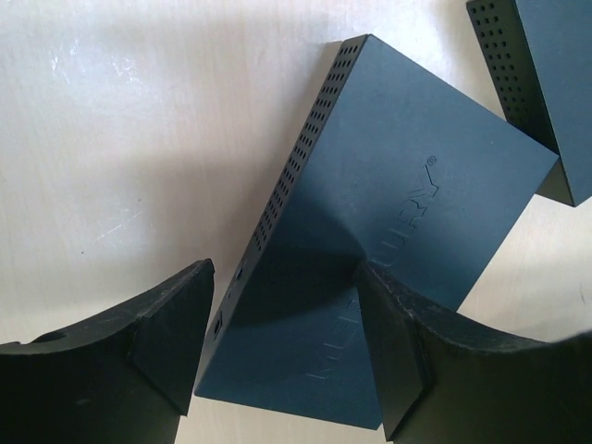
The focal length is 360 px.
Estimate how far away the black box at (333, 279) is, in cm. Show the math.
Actual size ≈ 15.6 cm
Edge pixels: (252, 405), (457, 90)
Size in the image = √((457 - 252)² + (405 - 90)²) = 376 px
Depth = focal length · actual size / size in the image = 360 · 15.6 / 376 = 14.9 cm
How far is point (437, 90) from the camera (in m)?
0.127
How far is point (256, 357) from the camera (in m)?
0.156
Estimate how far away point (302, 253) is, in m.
0.141
